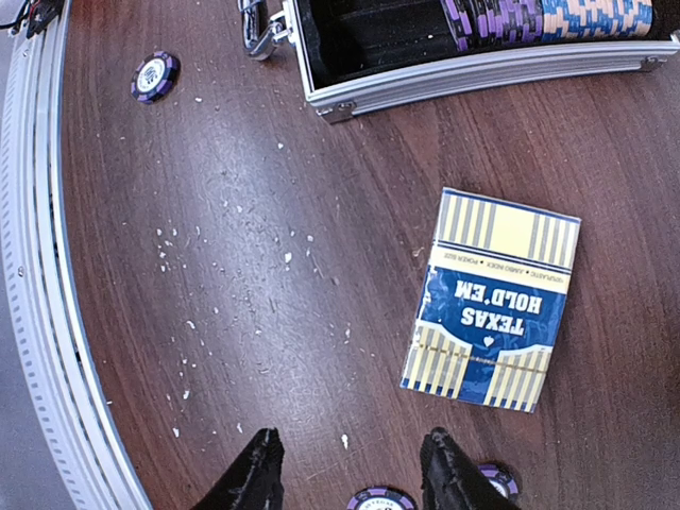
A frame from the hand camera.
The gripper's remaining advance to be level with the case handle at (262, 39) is 0.146 m.
